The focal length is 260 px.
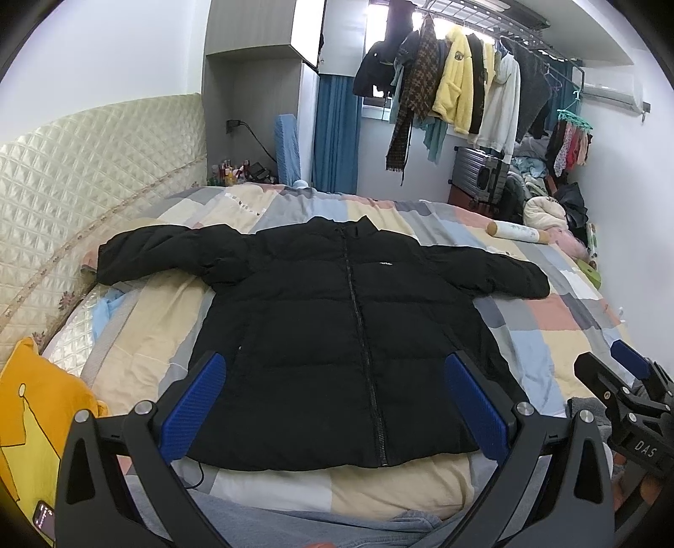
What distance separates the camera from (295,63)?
1.117 m

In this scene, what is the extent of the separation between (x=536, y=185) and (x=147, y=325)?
2534mm

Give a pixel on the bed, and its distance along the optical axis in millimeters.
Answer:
[547, 329], 525 millimeters

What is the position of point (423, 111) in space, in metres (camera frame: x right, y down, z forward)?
(0.482, -0.896, 1.129)

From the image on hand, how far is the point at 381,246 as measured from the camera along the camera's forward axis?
0.699 meters

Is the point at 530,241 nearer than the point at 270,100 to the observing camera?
Yes

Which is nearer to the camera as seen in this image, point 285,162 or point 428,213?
point 428,213

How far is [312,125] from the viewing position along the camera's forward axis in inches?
72.25

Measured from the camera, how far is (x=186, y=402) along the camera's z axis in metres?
0.072

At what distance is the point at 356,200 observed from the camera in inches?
42.13

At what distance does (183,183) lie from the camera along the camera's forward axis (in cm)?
96.2

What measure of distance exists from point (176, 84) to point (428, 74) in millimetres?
1279

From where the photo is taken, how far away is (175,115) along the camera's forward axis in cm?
77.1

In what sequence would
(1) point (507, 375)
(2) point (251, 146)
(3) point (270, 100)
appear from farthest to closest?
(2) point (251, 146)
(3) point (270, 100)
(1) point (507, 375)

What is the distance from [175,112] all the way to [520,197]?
2.408 metres

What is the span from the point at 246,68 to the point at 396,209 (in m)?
1.271

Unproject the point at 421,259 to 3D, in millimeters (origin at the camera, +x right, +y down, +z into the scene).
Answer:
(233, -51, 669)

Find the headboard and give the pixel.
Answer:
(84,169)

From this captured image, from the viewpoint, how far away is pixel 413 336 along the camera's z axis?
442 millimetres
